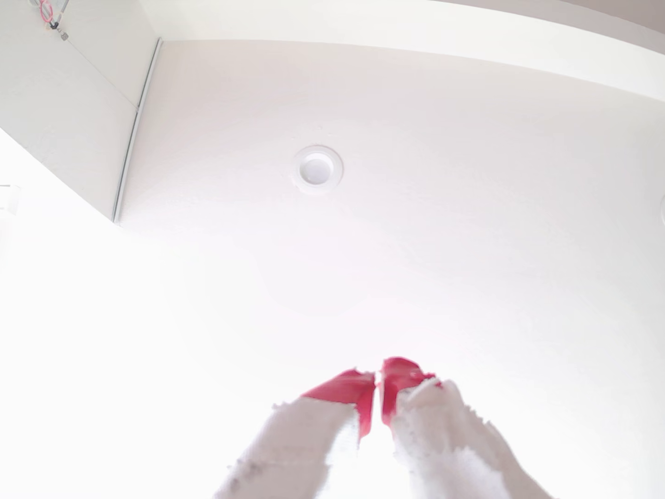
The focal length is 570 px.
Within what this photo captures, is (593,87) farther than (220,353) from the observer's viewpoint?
Yes

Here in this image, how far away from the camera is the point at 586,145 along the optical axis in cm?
100.0

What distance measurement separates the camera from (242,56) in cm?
105.3

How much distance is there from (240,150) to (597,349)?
28.74 inches

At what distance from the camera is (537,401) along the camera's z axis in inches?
34.43

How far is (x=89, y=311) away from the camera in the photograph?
92.0 cm

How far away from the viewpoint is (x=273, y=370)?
0.894m

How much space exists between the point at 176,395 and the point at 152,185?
375mm

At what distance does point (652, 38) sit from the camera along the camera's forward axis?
36.32 inches

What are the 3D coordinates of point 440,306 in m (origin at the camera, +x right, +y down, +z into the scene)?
(0.176, 0.092, 0.919)

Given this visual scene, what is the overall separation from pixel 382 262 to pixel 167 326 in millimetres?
374

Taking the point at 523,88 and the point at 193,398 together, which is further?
the point at 523,88

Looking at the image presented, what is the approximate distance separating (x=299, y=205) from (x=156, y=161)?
28.2 centimetres

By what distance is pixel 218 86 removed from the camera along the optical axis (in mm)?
1034

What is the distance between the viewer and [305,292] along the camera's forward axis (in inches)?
36.48

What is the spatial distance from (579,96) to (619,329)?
18.83 inches

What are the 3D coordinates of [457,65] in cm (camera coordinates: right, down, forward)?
(24.6, -36.4, 104.6)

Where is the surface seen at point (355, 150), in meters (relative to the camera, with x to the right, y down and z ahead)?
(0.041, -0.174, 0.993)

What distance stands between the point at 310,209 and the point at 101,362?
45.0cm

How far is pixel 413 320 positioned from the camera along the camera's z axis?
2.997 feet
